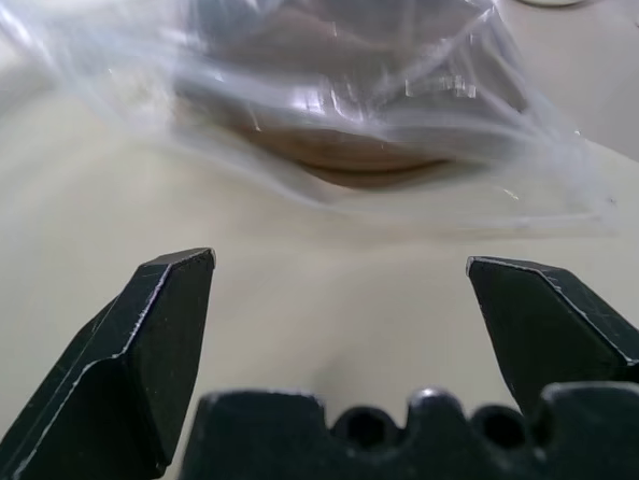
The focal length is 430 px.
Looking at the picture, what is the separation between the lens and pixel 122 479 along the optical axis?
2.35 inches

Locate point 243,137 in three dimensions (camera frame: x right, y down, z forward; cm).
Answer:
(-3.8, -5.1, 21.3)

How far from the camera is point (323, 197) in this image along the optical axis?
0.642 ft

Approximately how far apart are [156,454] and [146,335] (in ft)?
0.06

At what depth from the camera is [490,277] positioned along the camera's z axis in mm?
93

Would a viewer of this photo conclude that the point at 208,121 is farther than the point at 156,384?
Yes

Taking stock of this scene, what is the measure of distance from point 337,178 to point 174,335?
147 millimetres

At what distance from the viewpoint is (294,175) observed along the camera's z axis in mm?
199

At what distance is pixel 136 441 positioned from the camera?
0.06m

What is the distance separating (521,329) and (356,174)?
0.13 metres

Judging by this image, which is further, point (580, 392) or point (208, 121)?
point (208, 121)

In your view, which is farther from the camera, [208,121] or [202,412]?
[208,121]

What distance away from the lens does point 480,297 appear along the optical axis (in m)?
0.10

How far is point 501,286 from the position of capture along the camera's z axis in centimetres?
8.8

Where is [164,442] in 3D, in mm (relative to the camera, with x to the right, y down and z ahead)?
(-24, 31, 63)

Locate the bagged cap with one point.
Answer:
[340,149]

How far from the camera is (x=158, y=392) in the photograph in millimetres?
63
